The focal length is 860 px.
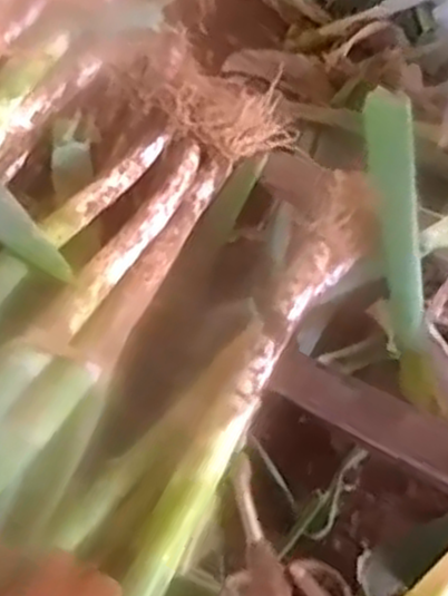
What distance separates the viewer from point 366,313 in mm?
925

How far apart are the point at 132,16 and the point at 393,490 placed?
1.669 ft

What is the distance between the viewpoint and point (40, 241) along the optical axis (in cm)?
56.8

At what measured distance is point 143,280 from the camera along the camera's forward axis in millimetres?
619

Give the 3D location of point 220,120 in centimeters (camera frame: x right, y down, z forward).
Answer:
(-0.3, -14.8, 70.6)

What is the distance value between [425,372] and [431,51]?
54.8 centimetres

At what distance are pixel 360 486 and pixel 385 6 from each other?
2.052 feet

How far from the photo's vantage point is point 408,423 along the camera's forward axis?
0.599 metres

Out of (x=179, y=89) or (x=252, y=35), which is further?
(x=252, y=35)

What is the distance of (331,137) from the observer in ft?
3.475

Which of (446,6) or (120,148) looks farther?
(446,6)

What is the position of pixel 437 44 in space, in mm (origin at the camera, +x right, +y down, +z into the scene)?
(271, -322, 1063)

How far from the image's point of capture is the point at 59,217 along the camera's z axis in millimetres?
597

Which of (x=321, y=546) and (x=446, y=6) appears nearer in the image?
(x=321, y=546)

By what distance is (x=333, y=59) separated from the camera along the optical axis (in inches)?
43.61

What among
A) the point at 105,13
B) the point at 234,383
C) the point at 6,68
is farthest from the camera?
the point at 105,13

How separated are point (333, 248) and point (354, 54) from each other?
52.9 cm

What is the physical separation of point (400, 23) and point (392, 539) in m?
0.643

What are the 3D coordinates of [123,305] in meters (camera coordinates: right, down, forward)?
(-0.070, 0.005, 0.603)

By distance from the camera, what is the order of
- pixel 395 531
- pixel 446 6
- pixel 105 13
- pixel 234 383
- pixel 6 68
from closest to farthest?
pixel 234 383 → pixel 6 68 → pixel 105 13 → pixel 395 531 → pixel 446 6

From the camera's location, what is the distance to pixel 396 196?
0.661 metres

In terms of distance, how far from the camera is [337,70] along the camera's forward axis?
110.5 centimetres

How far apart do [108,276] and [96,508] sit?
0.153m
